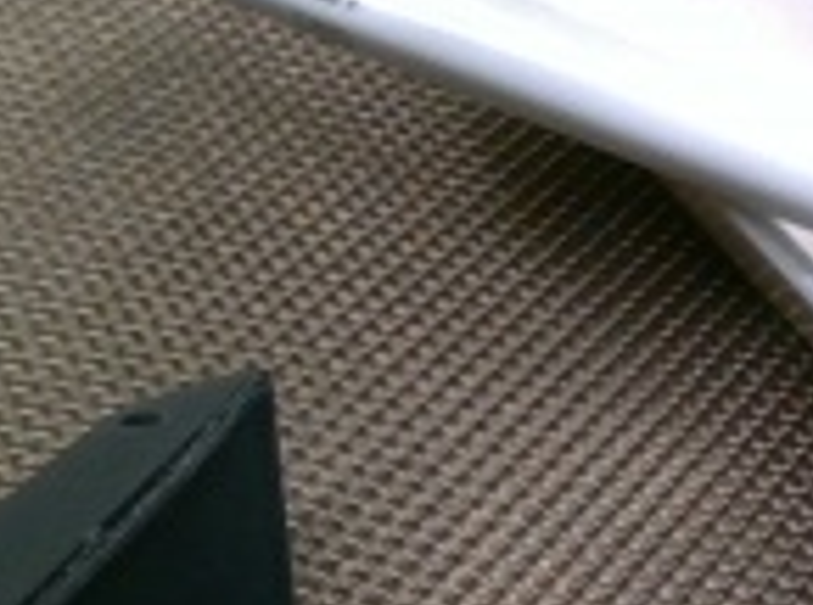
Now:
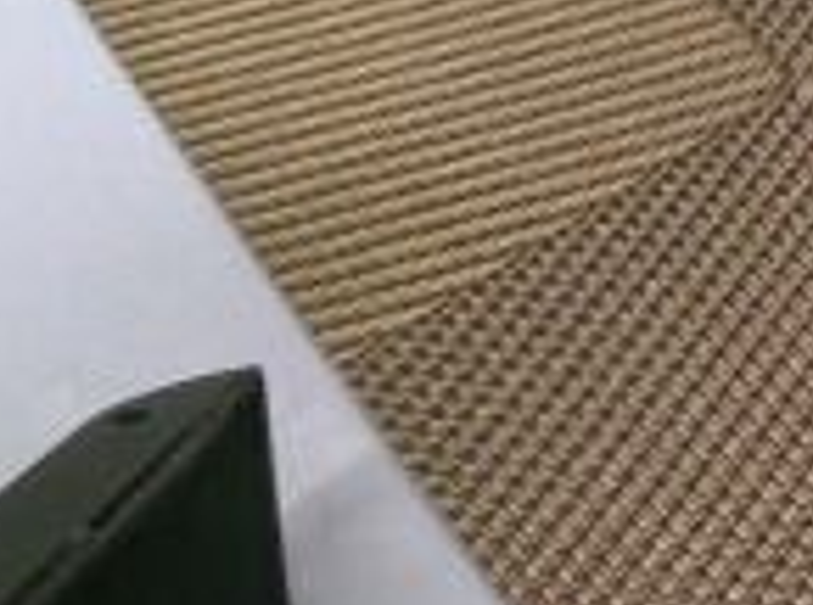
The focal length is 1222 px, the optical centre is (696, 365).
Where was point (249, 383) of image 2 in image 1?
on the gripper
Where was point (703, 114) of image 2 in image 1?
out of view
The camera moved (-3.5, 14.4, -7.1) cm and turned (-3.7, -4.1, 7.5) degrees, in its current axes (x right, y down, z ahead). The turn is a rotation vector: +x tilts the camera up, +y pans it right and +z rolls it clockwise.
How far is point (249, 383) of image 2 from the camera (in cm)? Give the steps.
In image 1: it moves with the camera, so can't triangulate
Depth: about 8.3 cm
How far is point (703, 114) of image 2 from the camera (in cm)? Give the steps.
In image 1: out of view, so can't triangulate
Depth: about 12.2 cm
